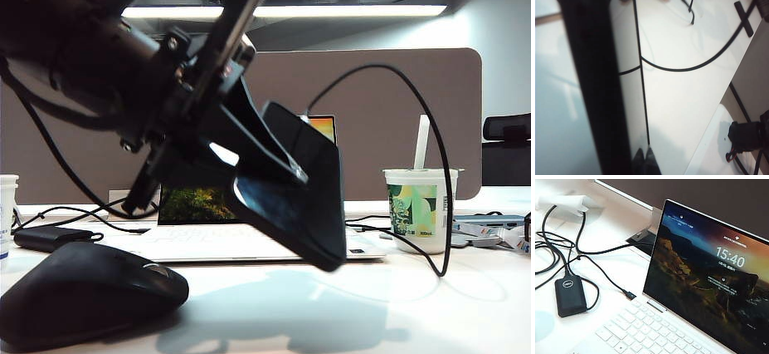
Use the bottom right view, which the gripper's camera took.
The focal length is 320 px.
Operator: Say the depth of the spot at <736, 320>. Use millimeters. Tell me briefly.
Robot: The spot at <736, 320> appears at a camera distance of 527 millimeters.
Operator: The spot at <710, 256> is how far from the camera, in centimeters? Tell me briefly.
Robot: Relative to the camera, the spot at <710, 256> sits at a depth of 53.2 centimeters.
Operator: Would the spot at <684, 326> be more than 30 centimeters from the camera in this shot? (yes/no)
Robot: yes
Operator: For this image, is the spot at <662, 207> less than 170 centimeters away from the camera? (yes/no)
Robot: yes
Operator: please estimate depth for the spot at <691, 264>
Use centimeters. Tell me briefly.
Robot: The z-distance from the camera to the spot at <691, 264> is 56.1 centimeters.
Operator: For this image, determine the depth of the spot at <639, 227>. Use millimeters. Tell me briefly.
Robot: The spot at <639, 227> appears at a camera distance of 834 millimeters.
